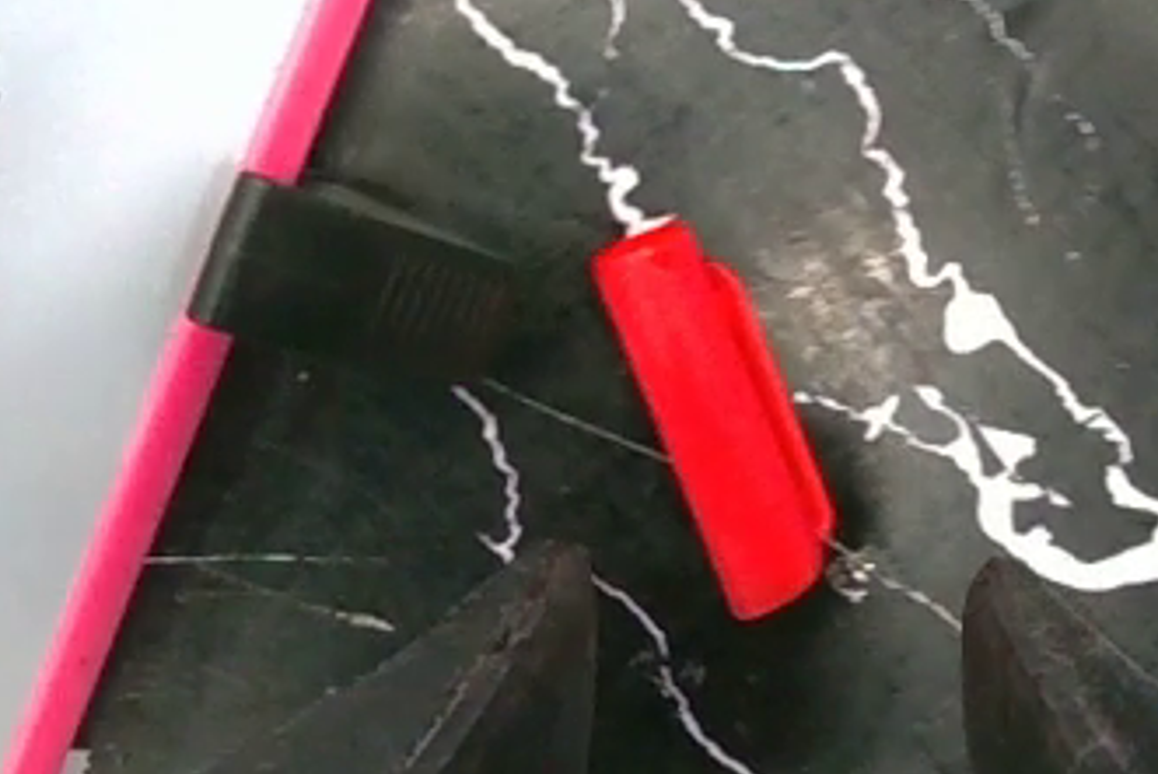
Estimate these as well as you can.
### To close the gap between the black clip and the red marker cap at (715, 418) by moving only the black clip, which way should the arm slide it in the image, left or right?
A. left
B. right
B

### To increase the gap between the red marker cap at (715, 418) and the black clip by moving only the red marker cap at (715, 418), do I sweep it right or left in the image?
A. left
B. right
B

